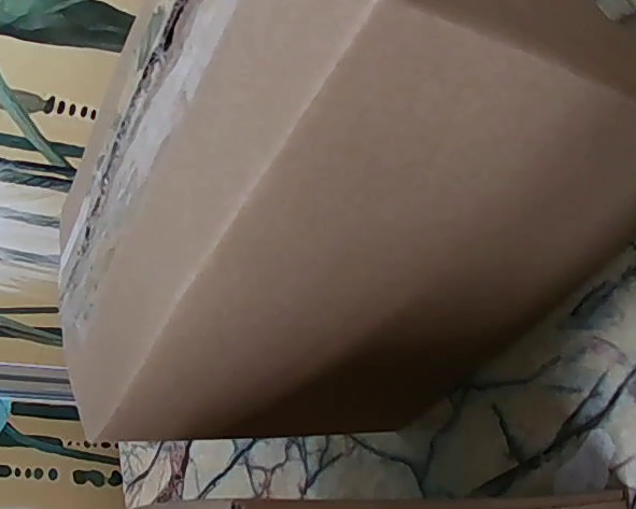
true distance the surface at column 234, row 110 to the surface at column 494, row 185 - 76 millimeters
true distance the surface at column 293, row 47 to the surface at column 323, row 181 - 36 millimeters
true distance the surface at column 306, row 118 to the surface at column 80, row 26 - 410 millimeters
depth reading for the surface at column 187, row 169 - 203 millimeters
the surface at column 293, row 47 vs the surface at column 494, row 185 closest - the surface at column 293, row 47
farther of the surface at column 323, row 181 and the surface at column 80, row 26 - the surface at column 80, row 26
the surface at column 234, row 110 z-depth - 182 millimeters
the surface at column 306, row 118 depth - 161 millimeters
